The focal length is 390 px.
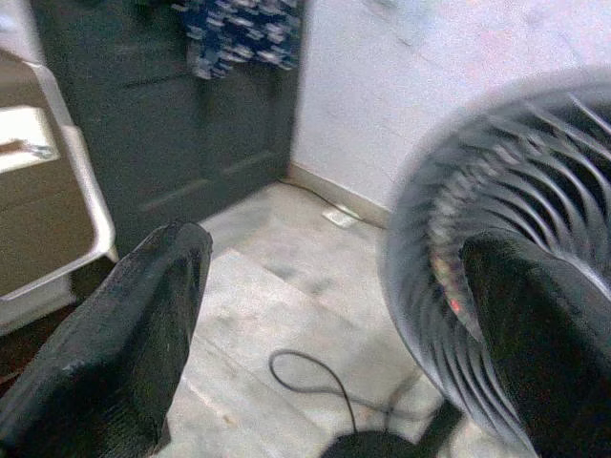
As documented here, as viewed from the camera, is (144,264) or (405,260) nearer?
(144,264)

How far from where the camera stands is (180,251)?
0.08m

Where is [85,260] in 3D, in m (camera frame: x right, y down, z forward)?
(-0.251, 0.041, 0.437)

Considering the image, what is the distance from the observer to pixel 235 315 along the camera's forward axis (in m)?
1.05

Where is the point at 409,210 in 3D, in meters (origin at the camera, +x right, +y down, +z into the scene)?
(0.083, -0.012, 0.310)

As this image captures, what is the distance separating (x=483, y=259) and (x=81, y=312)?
83 millimetres

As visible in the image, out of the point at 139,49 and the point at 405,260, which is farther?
the point at 139,49

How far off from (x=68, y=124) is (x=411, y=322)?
39.0 cm

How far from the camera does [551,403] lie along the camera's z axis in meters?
0.07

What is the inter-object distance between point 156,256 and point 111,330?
0.02 m

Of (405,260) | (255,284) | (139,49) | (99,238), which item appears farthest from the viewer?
(255,284)

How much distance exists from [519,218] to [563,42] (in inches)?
36.76

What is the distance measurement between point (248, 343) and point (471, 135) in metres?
0.85

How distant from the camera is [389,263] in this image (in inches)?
13.24

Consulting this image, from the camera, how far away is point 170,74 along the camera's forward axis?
3.198 feet

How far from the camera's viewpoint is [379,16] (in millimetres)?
1148

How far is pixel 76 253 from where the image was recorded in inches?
16.75

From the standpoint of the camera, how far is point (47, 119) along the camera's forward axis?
0.37 meters

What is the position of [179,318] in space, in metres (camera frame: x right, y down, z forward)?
(-0.025, 0.019, 0.078)

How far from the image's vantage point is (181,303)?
0.257ft

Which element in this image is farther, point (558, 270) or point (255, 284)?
point (255, 284)

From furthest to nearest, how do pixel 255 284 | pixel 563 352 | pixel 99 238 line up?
pixel 255 284
pixel 99 238
pixel 563 352

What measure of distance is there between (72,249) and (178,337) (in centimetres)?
41.2
